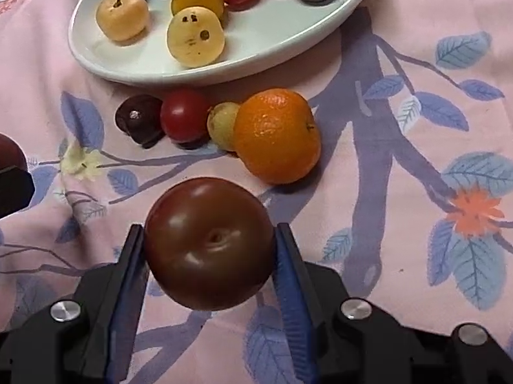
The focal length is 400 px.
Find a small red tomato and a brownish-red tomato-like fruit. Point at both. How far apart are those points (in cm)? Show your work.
Small red tomato: at (183, 111), depth ~ 22.2 cm
Brownish-red tomato-like fruit: at (209, 230), depth ~ 10.5 cm
Gap in the image plane ~ 4.2 cm
Depth gap = 22.2 - 10.5 = 11.7 cm
Distance = sqrt(gap in the image plane**2 + depth gap**2) = sqrt(4.2**2 + 11.7**2) = 12.4 cm
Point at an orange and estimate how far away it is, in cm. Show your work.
Location: (276, 137)
Edges: (259, 93), (293, 182)
Apparent size = sqrt((293 - 259)**2 + (182 - 93)**2) = 95 px
Actual size ~ 4.5 cm
Depth = focal length * actual size / apparent size = 400 * 4.5 / 95 = 18.9 cm
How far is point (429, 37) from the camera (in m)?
0.219
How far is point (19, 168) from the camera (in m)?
0.156
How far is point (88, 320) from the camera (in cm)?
7.3
